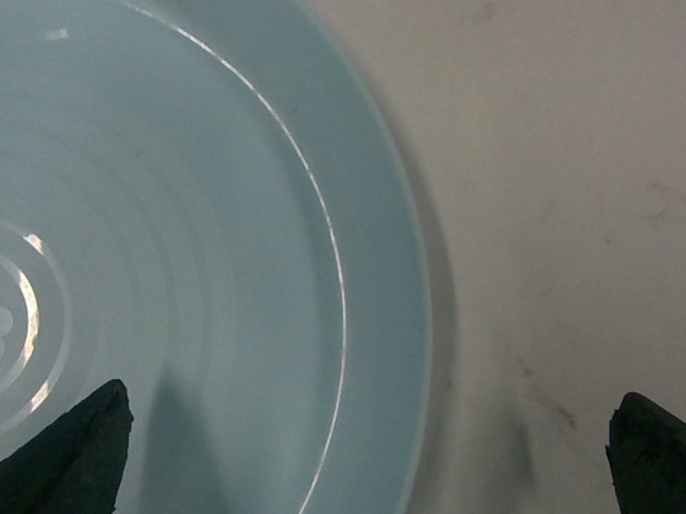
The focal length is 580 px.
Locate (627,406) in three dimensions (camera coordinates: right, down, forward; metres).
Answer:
(0.047, 0.025, 0.097)

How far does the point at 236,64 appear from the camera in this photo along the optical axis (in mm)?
125

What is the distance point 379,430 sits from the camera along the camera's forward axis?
11.3 centimetres

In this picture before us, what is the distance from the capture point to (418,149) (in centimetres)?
12.6

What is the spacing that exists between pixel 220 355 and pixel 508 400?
5.9cm

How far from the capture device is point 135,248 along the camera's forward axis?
11.7cm

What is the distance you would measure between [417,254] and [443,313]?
13 mm

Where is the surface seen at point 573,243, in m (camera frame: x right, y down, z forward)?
(0.050, -0.003, 0.127)

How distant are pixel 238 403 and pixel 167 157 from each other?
0.174 feet

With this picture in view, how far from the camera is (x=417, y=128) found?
0.127 m

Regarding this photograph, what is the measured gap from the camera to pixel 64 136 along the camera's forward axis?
4.73 inches

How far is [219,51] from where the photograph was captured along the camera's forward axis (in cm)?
12.5

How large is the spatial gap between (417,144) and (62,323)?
0.082 meters

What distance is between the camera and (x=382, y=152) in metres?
0.124

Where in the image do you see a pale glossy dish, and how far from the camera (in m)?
(104,228), 0.117 m
